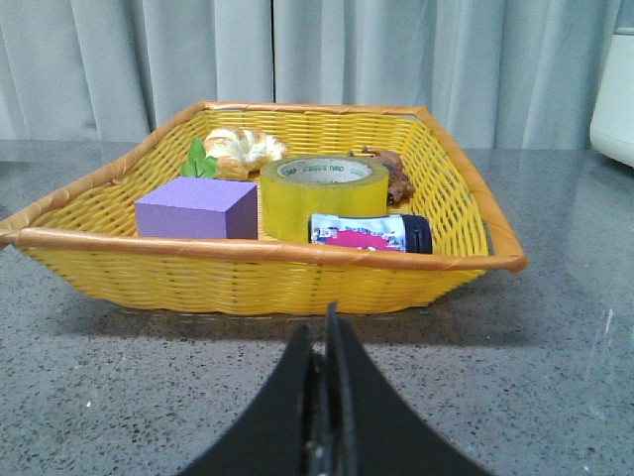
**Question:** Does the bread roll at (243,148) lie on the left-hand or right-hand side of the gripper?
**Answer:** left

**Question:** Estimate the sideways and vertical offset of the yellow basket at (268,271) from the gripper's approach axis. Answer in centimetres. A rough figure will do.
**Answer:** 3 left, 4 down

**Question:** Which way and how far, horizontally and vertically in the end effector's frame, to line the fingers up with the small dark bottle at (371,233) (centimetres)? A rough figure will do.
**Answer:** 3 right, 4 down

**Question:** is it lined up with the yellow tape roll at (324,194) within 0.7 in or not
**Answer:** no

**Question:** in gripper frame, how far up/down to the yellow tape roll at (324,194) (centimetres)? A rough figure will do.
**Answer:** 4 down

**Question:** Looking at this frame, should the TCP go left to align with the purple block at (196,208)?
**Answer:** yes

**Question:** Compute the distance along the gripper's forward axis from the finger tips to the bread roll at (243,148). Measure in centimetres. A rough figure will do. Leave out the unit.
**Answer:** 43

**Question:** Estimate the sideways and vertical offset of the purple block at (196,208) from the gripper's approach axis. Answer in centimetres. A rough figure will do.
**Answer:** 7 left, 2 down

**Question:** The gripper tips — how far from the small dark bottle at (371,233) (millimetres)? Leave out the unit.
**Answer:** 197

